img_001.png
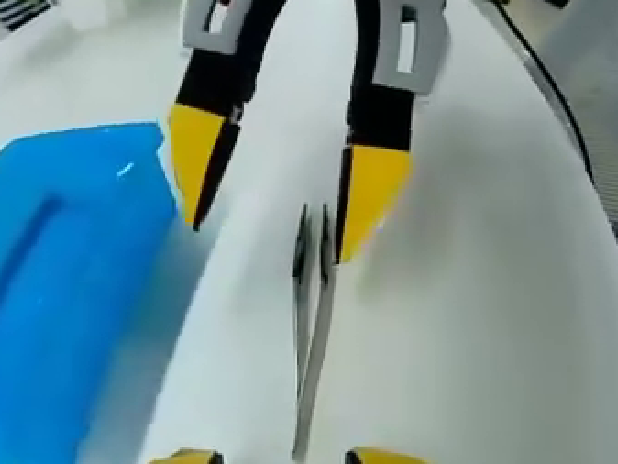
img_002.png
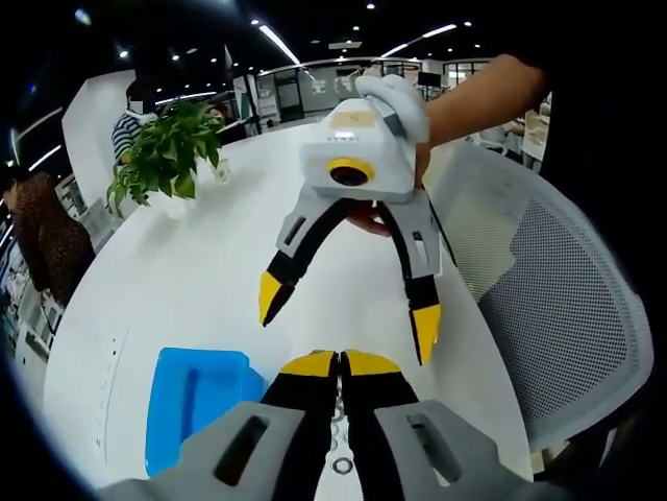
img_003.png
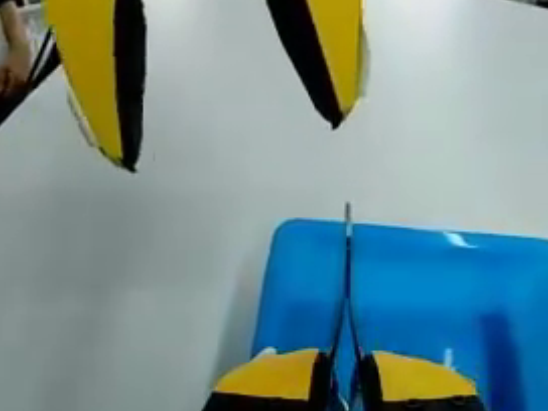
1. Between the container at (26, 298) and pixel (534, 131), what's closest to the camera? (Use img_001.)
container at (26, 298)
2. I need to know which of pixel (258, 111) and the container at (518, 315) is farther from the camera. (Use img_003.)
pixel (258, 111)
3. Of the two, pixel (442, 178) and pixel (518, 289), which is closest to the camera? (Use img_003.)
pixel (518, 289)
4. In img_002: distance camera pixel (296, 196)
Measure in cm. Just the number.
50.7
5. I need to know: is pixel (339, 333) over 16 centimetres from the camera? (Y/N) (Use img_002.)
Y
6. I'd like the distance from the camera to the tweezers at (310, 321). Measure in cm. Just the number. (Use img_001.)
16.0
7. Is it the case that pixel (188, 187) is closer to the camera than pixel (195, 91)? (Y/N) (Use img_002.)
Y
